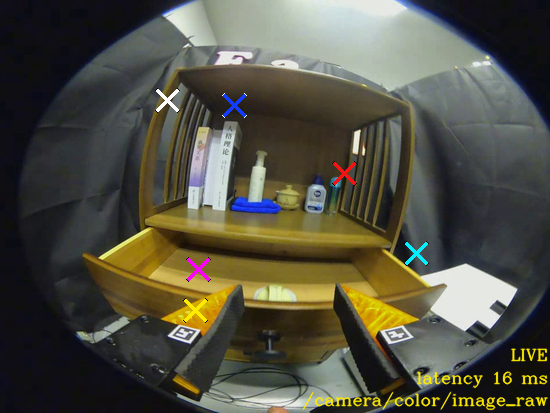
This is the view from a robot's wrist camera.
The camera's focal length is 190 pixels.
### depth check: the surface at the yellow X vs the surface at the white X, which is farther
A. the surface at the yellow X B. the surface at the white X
B

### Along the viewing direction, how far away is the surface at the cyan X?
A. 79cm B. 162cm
A

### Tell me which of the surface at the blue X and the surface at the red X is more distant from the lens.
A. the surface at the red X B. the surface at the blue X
A

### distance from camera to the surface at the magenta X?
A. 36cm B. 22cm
A

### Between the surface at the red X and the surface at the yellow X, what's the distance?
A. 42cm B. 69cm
B

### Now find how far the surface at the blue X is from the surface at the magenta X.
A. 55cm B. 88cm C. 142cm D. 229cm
A

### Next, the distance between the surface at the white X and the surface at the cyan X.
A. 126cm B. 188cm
A

